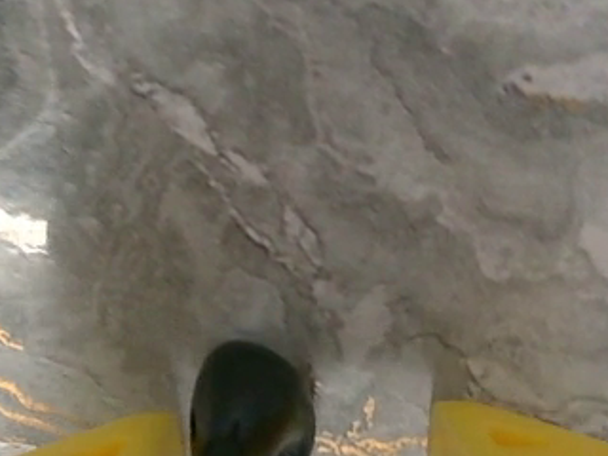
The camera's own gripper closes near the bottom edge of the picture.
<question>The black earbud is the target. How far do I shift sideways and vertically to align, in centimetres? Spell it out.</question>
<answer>left: one centimetre, up: one centimetre</answer>
